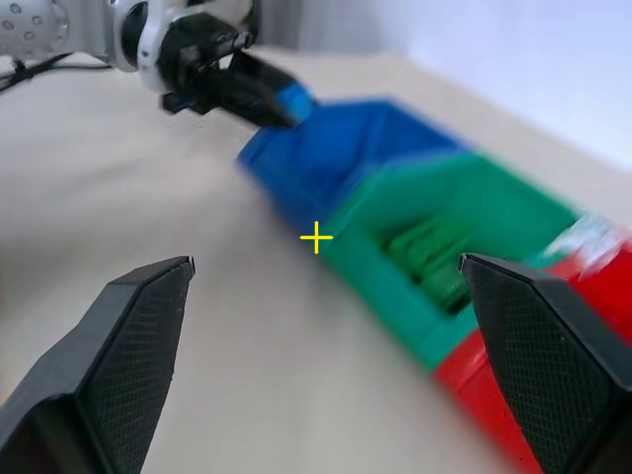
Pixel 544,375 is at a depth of 6.8 cm.
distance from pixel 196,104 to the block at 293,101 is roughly 7.8 cm
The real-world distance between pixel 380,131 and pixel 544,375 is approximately 36.7 cm.
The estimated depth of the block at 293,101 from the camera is 27.5 cm.
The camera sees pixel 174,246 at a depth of 31.0 cm.
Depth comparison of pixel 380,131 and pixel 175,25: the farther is pixel 380,131.
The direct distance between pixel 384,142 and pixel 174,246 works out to 23.6 cm.
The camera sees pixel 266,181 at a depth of 31.9 cm.
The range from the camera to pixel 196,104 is 29.5 cm.
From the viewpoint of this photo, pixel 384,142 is 40.9 cm away.
